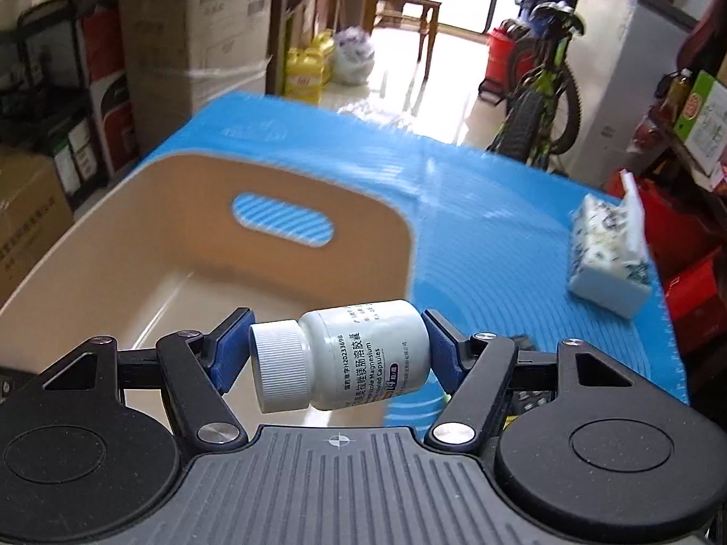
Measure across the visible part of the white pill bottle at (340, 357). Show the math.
Actual size ~ 5.4 cm
Edges: (252, 371), (430, 344)
Size in pixels = sqrt((430 - 252)**2 + (371 - 344)**2) = 180 px
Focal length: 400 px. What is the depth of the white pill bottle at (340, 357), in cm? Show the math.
Distance = focal length * actual size / size in pixels = 400 * 5.4 / 180 = 12.0 cm
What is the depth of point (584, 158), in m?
1.322
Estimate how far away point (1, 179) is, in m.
0.720
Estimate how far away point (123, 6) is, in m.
0.798
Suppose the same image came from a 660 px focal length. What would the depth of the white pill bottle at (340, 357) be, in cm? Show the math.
Distance = focal length * actual size / size in pixels = 660 * 5.4 / 180 = 19.8 cm
